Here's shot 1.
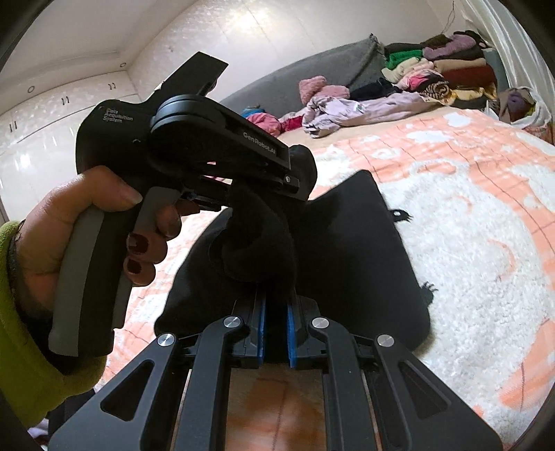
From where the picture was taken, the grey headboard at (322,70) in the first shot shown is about 152 cm away.
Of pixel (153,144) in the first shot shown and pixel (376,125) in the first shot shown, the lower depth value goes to pixel (153,144) in the first shot shown.
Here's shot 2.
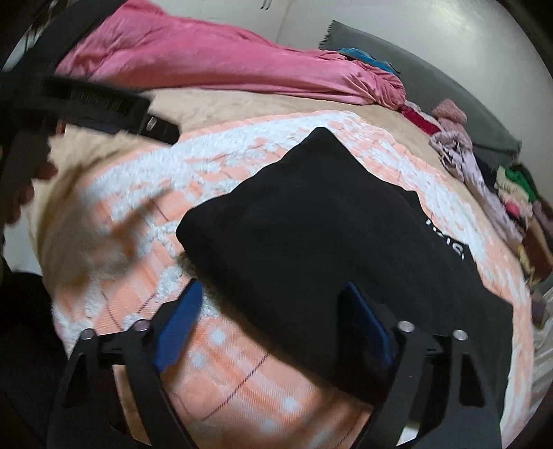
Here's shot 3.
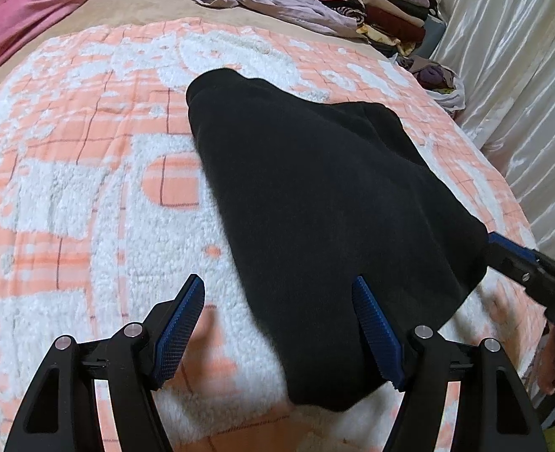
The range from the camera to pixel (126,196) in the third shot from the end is 8 cm.
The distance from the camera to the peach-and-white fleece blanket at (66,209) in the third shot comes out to 14 cm.
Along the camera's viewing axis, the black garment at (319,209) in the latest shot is 14 cm out.
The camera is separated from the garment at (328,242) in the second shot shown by 14 cm.
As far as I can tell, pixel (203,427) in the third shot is 10 cm from the camera.
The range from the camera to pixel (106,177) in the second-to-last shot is 15 cm.
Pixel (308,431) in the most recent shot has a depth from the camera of 12 cm.
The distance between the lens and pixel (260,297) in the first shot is 10 cm.
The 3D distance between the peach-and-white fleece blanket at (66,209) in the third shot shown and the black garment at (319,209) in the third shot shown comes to 18 cm.
